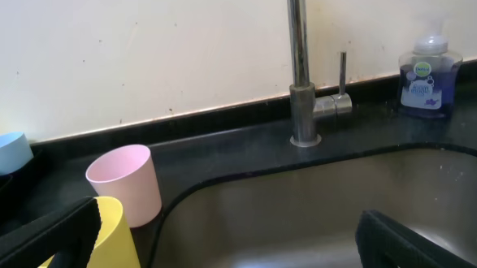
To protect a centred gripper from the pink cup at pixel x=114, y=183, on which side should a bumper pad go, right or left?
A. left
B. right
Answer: A
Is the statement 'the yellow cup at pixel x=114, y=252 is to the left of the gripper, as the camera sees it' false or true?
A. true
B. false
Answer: A
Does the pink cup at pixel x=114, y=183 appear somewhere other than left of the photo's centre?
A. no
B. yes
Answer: A
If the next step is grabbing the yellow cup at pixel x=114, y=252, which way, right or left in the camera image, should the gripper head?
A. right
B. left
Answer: B
